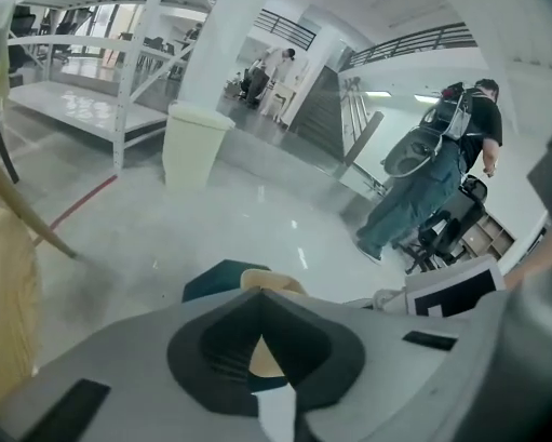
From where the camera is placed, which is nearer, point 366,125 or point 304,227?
point 304,227

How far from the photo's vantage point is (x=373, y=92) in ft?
11.88

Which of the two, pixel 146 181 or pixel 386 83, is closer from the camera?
pixel 146 181

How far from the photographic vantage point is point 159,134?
0.97 m

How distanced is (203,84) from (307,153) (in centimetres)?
123.0

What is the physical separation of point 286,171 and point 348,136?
10.586ft

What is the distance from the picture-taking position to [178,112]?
0.52m

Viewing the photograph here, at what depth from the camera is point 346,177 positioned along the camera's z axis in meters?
1.84

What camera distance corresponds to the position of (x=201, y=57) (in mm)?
628

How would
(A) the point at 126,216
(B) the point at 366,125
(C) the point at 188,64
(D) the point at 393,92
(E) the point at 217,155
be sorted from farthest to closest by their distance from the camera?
(D) the point at 393,92 → (B) the point at 366,125 → (E) the point at 217,155 → (C) the point at 188,64 → (A) the point at 126,216

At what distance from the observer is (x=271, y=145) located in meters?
1.20

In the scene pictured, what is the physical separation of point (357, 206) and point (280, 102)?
110.32 inches

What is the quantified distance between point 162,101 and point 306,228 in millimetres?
1504

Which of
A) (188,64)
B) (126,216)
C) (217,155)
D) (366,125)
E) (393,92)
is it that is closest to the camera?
(126,216)

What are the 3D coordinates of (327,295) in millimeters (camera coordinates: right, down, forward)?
(265, 383, 793)

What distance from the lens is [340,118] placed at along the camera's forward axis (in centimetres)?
363.4

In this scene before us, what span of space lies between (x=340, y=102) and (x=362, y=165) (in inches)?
79.34

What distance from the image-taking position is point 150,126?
805 millimetres

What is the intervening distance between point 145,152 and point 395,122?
5.45 m

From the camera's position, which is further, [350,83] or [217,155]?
[350,83]

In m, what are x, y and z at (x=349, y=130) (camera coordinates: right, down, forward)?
(1.918, -2.273, 3.609)

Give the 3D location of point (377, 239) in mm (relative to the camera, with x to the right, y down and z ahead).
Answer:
(903, 178, 1344)

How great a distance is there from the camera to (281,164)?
131.0 cm
